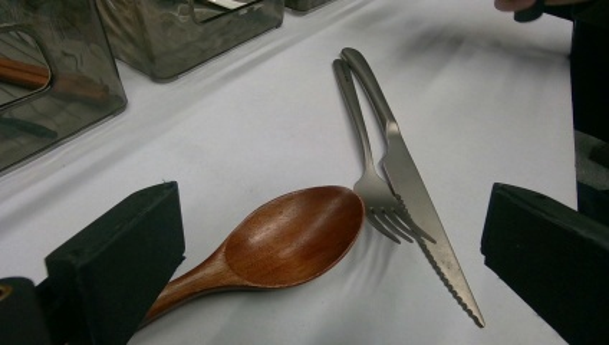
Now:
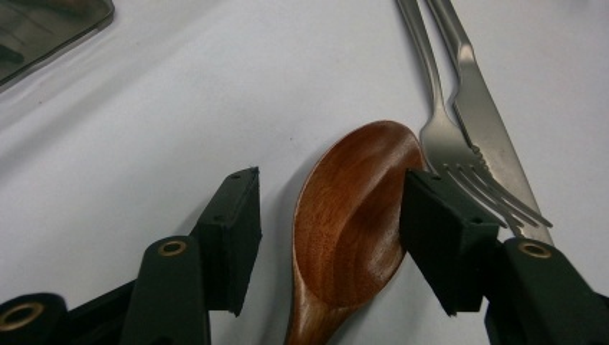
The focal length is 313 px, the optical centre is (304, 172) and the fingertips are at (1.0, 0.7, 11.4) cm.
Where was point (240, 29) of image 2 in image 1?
[219, 114]
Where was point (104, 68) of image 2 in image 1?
[114, 142]
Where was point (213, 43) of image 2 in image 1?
[197, 124]
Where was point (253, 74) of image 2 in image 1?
[226, 145]
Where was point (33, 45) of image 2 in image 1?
[65, 126]
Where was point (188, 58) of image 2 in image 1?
[178, 134]
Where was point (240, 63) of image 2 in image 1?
[217, 138]
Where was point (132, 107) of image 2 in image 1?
[131, 168]
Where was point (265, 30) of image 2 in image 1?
[238, 115]
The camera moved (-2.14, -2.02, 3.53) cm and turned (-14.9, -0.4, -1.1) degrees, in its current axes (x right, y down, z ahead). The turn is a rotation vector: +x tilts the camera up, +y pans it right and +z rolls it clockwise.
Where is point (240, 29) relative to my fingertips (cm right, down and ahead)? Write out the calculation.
In image 1: (219, 114)
Lens distortion: small
Corrected for the turn = (219, 114) rotated by (14.9, 0.4, 1.1) degrees = (216, 22)
Disparity in x = 216 - 240 = -24 px
Pixels from centre = 216 - 304 = -88 px
Depth = (focal length · move right - pixels from centre · move ahead) / disparity = (313 · (-2.14) - (-88) · 3.53) / (-24) = (-669.82 - (-310.64)) / (-24) = -359.18 / (-24) = 15.0 cm
Right of the camera = (x - centre x) · depth / focal length = (240 - 304) · 15.0 / 313 = -3.1 cm
Down from the camera = (y - centre y) · depth / focal length = (29 - 172) · 15.0 / 313 = -6.9 cm
From the fingertips = (right, down, depth) - fingertips = (-3.1, -6.9, 15.0) - (1.0, 0.7, 11.4) = (-4.1, -7.6, 3.6) cm
Would closing now pinch that exact spot? no
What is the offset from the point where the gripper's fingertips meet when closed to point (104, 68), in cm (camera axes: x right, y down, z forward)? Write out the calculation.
In image 1: (114, 142)
Lens distortion: small
Corrected for the turn = (114, 142) rotated by (14.9, 0.4, 1.1) degrees = (107, 52)
Disparity in y = 52 - 68 = -16 px
Pixels from centre = 52 - 172 = -120 px
Depth = (focal length · move down - pixels from centre · move ahead) / disparity = (313 · (-2.02) - (-120) · 3.53) / (-16) = (-632.26 - (-423.6)) / (-16) = -208.66 / (-16) = 13.0 cm
Right of the camera = (x - centre x) · depth / focal length = (104 - 304) · 13.0 / 313 = -8.3 cm
Down from the camera = (y - centre y) · depth / focal length = (68 - 172) · 13.0 / 313 = -4.3 cm
From the fingertips = (right, down, depth) - fingertips = (-8.3, -4.3, 13.0) - (1.0, 0.7, 11.4) = (-9.3, -5.0, 1.6) cm
Would closing now pinch that exact spot? no
